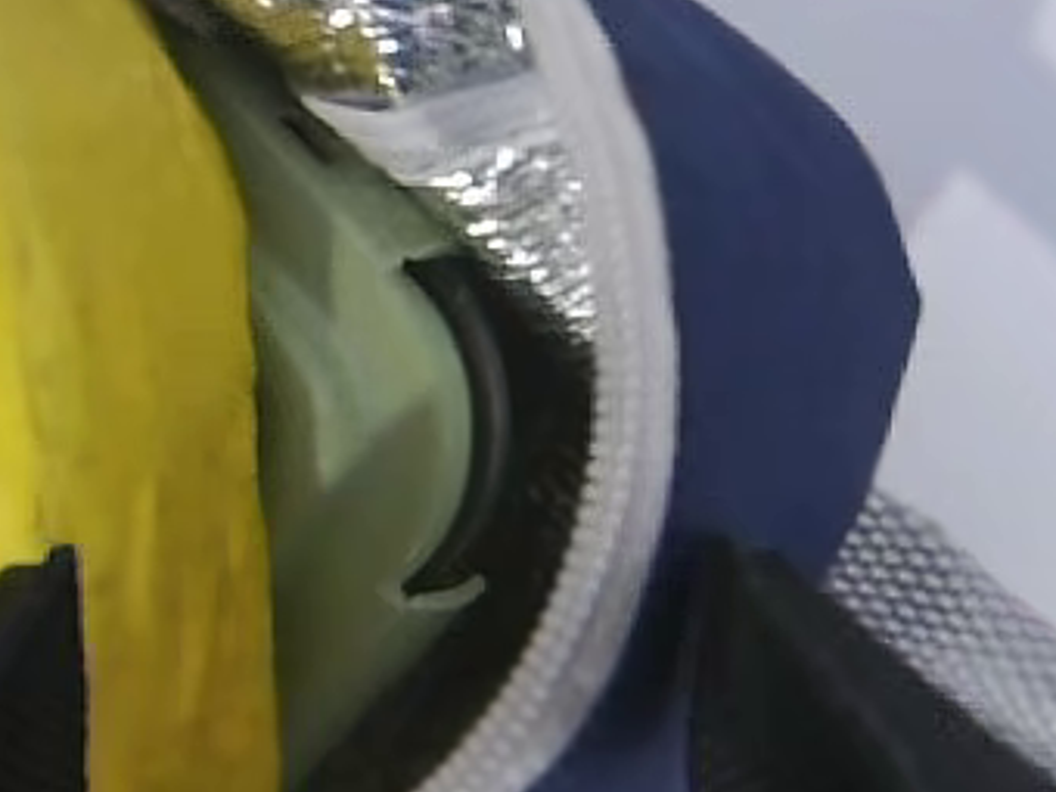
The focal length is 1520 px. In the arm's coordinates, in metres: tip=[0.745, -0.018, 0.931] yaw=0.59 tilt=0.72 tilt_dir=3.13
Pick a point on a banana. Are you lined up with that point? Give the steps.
Banana: at (63, 427)
Spot straight below the gripper: (867, 479)
Error right in the image ~ -0.057 m
Error up in the image ~ 0.014 m
Image right, in the arm's axes = (cos(yaw), sin(yaw)) = (cos(0.59), sin(0.59)) = (0.831, 0.556)
Image up, in the arm's axes = (-sin(yaw), cos(yaw)) = (-0.556, 0.831)
Move = error right * image right + error up * image up = -0.057 * (0.831, 0.556) + 0.014 * (-0.556, 0.831) = (-0.055, -0.020) m
Target = tip + move = (0.745, -0.018) + (-0.055, -0.020) = (0.690, -0.038) m
Distance to move = sqrt((-0.055)**2 + (-0.020)**2) = 0.059 m
Lined up (within 0.02 m)? 0.059 >= 0.02, so no
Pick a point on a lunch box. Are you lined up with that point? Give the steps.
Lunch box: at (343, 414)
Spot straight below the gripper: (867, 479)
Error right in the image ~ -0.044 m
Error up in the image ~ 0.013 m
Image right, in the arm's axes = (cos(yaw), sin(yaw)) = (cos(0.59), sin(0.59)) = (0.831, 0.556)
Image up, in the arm's axes = (-sin(yaw), cos(yaw)) = (-0.556, 0.831)
Move = error right * image right + error up * image up = -0.044 * (0.831, 0.556) + 0.013 * (-0.556, 0.831) = (-0.044, -0.014) m
Target = tip + move = (0.745, -0.018) + (-0.044, -0.014) = (0.701, -0.032) m
Distance to move = sqrt((-0.044)**2 + (-0.014)**2) = 0.046 m
Lined up (within 0.02 m)? 0.046 >= 0.02, so no
